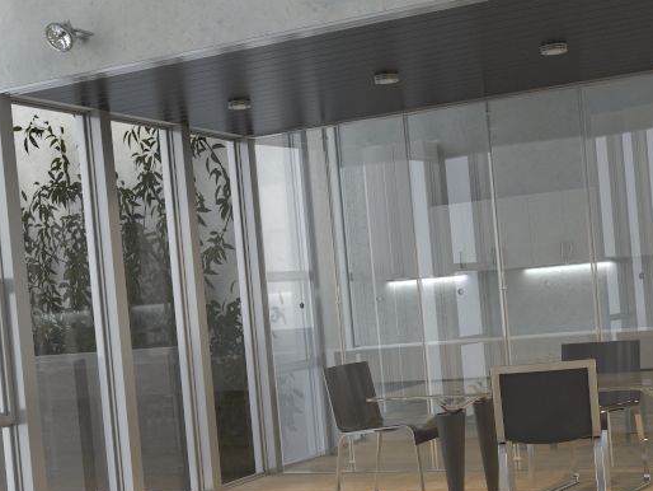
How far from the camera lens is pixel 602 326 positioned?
7782 mm

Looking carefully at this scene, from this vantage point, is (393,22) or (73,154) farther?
(73,154)

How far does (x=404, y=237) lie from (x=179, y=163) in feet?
5.71

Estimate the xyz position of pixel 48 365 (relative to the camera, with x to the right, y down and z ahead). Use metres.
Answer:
(-1.69, 0.73, 6.92)

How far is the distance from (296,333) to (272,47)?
3.30 metres

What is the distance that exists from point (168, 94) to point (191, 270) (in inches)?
61.3

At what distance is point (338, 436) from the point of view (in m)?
8.68

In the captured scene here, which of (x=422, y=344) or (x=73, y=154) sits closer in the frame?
(x=73, y=154)

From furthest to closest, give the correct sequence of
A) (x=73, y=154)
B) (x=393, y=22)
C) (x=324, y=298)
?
(x=324, y=298) → (x=73, y=154) → (x=393, y=22)

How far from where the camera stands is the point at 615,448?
7.73m

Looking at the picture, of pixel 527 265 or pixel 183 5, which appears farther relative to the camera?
pixel 527 265

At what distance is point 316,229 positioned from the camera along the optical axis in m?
8.78

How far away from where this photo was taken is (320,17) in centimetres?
568

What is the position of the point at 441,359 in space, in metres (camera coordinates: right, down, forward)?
(0.86, 0.85, 8.34)

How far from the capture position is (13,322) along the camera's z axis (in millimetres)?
6587

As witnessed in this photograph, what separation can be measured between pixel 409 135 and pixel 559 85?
3.92ft

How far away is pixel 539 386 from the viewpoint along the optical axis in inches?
224

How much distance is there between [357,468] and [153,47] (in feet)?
12.7

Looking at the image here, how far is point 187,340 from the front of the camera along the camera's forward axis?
8.22 metres

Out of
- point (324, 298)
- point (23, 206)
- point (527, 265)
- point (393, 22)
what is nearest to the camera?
point (393, 22)

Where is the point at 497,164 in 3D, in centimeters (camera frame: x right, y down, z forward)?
(123, -58, 810)

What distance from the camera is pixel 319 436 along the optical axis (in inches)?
345

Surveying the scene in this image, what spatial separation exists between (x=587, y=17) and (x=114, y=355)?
3.65 meters
